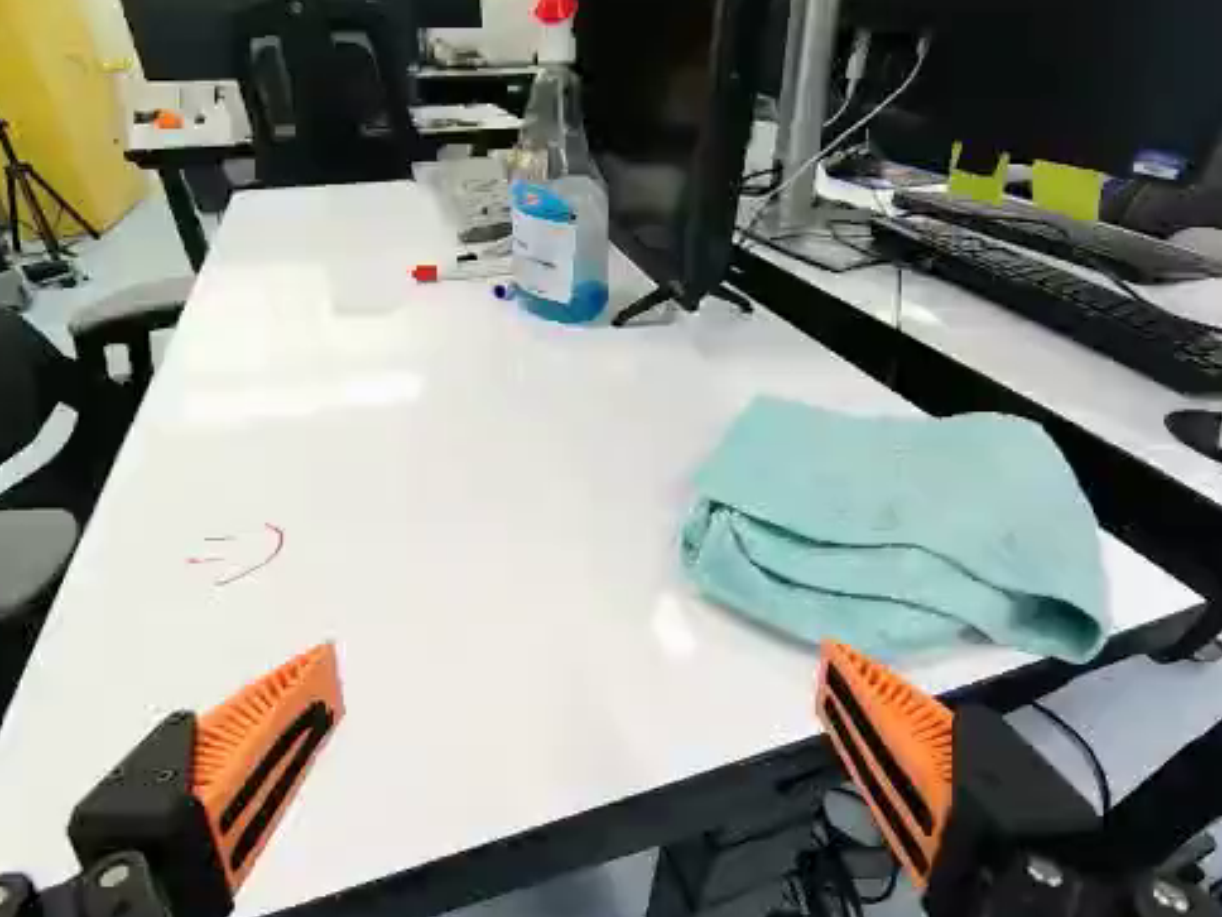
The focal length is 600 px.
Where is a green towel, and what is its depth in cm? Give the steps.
Position in the image: (902, 516)
Endpoints: (686, 517), (1099, 546)
Apparent size = sqrt((1099 - 686)**2 + (546 - 517)**2) = 414 px
Actual size ~ 22.0 cm
Depth = focal length * actual size / apparent size = 600 * 22.0 / 414 = 31.9 cm
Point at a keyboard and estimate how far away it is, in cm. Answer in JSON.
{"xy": [1066, 291], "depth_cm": 59.2}
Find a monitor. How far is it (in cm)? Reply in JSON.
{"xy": [655, 74], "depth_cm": 50.8}
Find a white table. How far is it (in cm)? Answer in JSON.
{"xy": [475, 617], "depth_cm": 31.0}
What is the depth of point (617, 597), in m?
0.323
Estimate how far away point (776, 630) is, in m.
0.306
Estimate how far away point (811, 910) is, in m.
0.867
